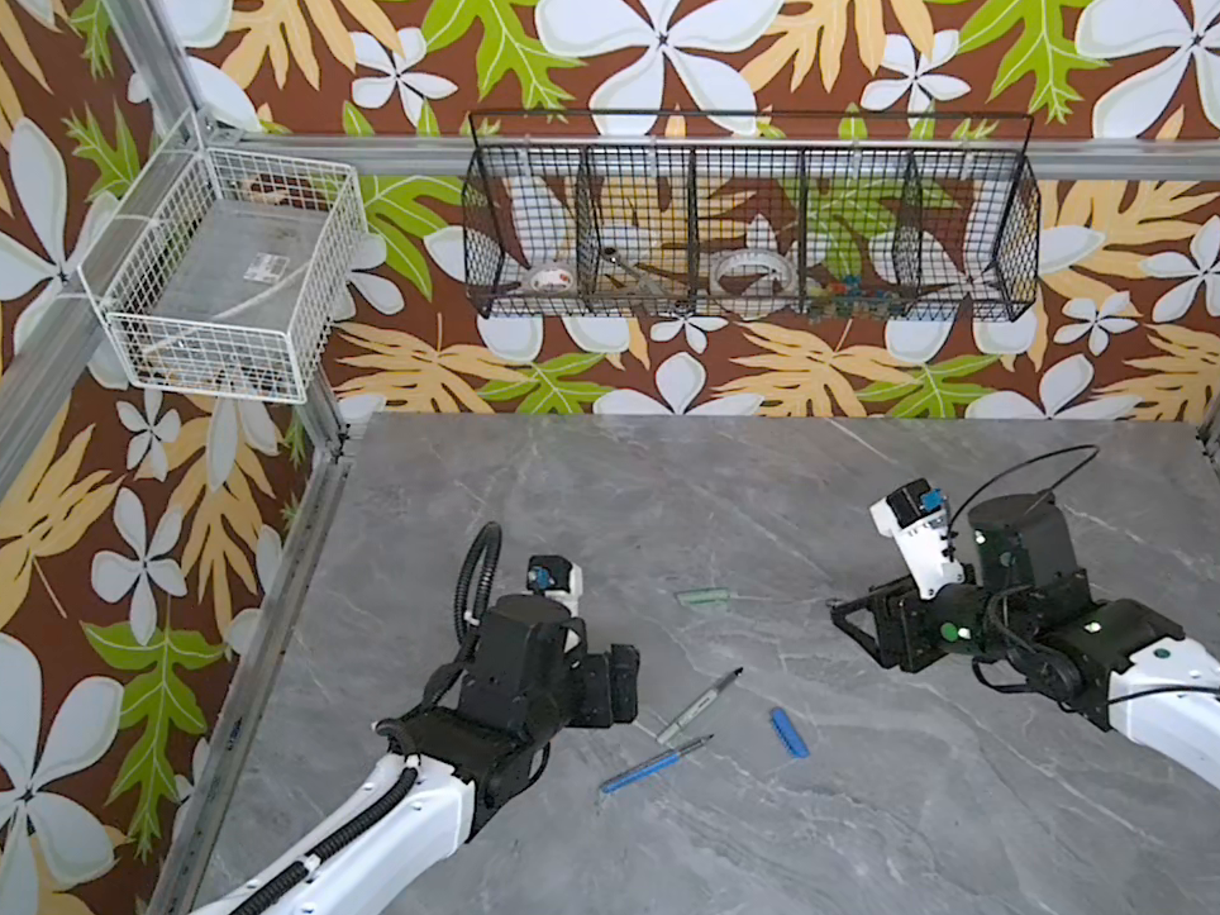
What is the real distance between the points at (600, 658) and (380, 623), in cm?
39.6
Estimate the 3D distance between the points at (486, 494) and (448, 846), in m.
0.641
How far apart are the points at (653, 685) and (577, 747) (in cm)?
10.3
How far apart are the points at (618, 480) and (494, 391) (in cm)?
21.0
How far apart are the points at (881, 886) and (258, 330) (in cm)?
73.7
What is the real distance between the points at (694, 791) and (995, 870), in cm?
29.6
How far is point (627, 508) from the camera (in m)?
1.154
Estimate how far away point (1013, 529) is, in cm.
65.1
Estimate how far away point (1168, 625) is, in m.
0.609
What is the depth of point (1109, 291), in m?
1.105
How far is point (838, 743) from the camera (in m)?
0.954
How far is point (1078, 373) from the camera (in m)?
1.203
